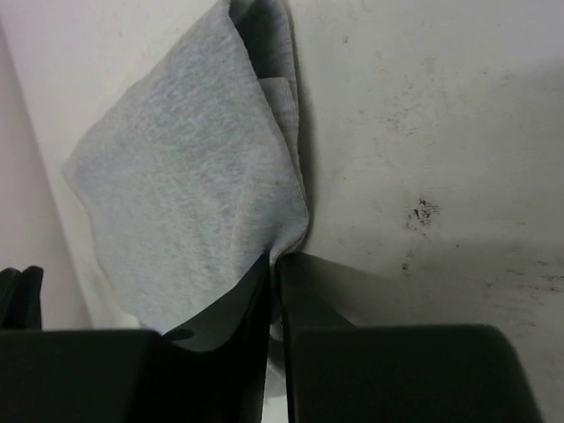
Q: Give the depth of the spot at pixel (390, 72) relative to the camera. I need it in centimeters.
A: approx. 9.5 centimeters
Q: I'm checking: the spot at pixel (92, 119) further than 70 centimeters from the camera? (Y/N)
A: N
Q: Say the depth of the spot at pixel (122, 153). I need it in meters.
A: approx. 0.236 meters
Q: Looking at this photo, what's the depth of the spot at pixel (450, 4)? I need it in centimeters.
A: approx. 8.0 centimeters
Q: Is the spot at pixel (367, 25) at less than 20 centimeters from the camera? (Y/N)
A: Y
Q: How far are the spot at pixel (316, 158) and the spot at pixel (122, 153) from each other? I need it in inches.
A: approx. 6.2 inches
